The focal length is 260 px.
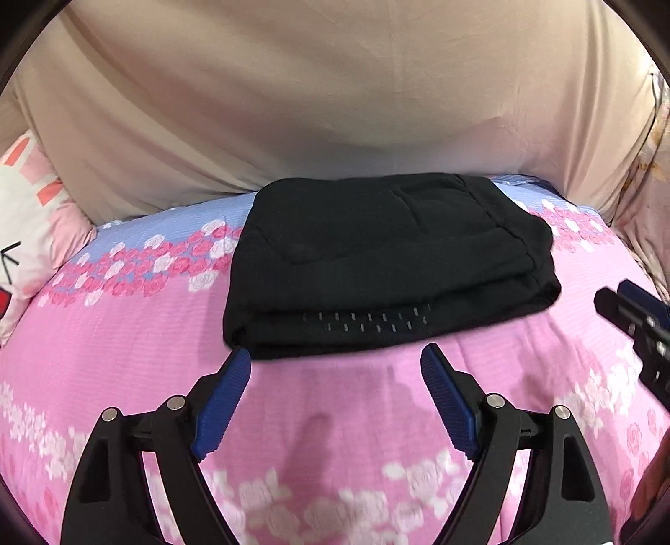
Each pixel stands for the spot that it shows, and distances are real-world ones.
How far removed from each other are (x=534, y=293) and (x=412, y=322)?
13.2 cm

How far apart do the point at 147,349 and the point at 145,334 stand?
0.87 inches

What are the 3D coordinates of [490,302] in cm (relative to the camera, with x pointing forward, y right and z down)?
(19.0, 12.9, 1.8)

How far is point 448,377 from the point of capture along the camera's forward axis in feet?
0.287

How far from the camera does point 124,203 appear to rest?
360 millimetres

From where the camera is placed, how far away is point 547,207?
384 mm

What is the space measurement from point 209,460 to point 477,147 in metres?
0.503

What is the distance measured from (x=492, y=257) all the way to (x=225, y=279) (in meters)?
0.265

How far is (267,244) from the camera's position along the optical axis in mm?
216

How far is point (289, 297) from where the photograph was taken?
171mm

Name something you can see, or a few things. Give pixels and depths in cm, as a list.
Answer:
- black pants (377, 268): 18.5 cm
- bed (126, 356): 18.8 cm
- beige cloth (335, 105): 26.0 cm

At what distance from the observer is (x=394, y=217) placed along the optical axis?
0.212 meters

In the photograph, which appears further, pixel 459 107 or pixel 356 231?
pixel 459 107

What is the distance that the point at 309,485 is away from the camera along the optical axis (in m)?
0.128

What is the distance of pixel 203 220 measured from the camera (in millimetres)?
359

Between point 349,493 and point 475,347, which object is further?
point 475,347

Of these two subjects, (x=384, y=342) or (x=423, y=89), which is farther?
(x=423, y=89)

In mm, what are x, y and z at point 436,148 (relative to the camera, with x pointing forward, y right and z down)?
(332, 148, -197)
